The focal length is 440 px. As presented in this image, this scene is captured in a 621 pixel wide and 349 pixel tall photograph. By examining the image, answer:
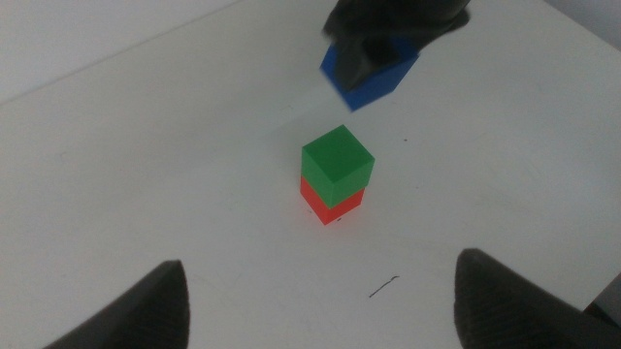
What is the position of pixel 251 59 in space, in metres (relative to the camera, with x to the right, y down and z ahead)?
(-0.089, -0.164, 0.613)

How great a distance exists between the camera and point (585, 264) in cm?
45.6

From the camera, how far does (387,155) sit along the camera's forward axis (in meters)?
0.528

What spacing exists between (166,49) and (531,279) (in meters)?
0.543

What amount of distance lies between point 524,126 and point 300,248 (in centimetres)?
32.3

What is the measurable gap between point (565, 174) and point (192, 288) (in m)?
0.437

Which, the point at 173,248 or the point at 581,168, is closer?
the point at 173,248

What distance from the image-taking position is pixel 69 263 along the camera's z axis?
0.456 metres

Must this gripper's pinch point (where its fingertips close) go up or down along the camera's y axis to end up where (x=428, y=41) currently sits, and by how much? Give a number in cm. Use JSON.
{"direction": "up", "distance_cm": 11.6}

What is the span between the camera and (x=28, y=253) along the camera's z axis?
461mm

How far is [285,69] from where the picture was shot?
60.3 cm

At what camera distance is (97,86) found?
58.5 centimetres

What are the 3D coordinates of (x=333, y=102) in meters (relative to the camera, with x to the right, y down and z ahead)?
(0.023, -0.097, 0.573)

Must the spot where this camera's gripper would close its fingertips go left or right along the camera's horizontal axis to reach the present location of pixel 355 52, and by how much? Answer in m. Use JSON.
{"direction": "right", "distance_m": 0.022}

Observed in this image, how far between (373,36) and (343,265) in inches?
10.05

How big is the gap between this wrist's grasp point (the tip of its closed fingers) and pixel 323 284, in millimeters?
335

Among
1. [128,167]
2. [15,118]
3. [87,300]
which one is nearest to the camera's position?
[87,300]

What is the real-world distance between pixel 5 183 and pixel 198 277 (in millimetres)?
262

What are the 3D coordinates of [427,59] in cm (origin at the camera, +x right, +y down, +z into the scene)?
(15.7, -16.4, 61.7)

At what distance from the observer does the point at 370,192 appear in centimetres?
50.1

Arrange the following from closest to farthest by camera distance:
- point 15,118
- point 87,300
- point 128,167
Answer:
point 87,300, point 128,167, point 15,118

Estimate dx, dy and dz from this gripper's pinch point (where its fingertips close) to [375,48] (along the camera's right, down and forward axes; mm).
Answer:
(35, -111, 165)

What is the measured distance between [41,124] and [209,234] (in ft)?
0.895

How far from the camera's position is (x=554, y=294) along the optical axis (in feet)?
1.441

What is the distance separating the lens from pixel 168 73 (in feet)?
1.965

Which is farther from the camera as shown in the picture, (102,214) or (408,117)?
(408,117)

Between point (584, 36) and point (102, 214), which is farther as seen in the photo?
point (584, 36)
